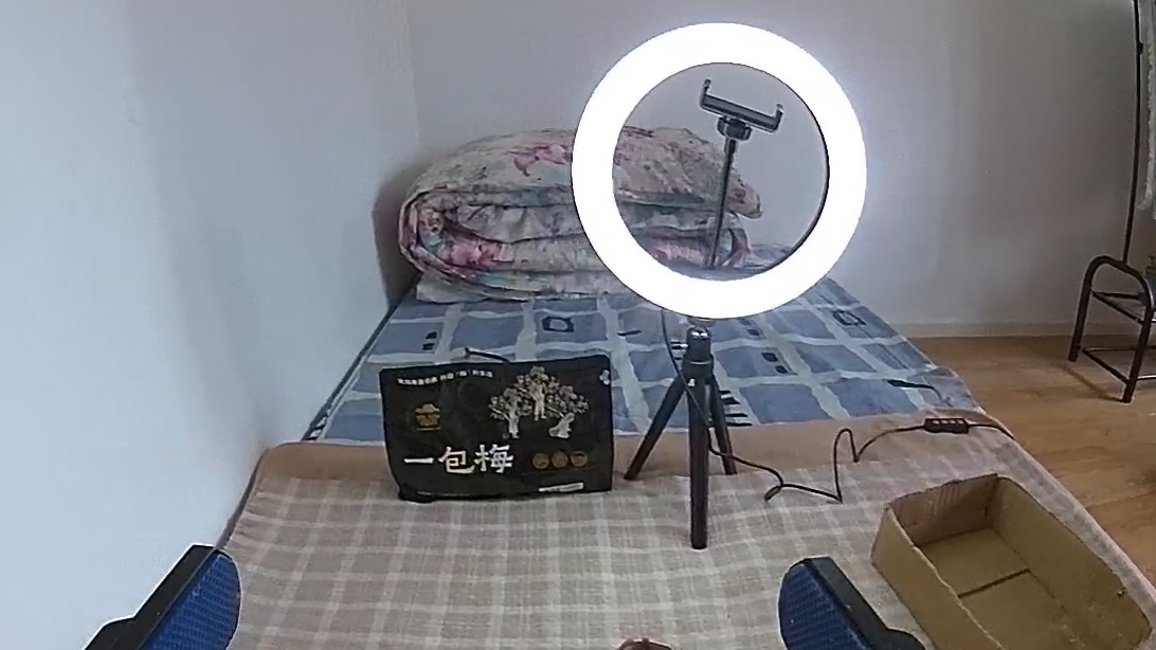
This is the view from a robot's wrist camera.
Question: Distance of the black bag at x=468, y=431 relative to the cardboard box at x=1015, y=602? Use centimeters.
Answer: 57.0cm

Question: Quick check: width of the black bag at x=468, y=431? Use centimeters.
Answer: 14.3cm

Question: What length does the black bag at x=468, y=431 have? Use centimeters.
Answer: 23.2cm

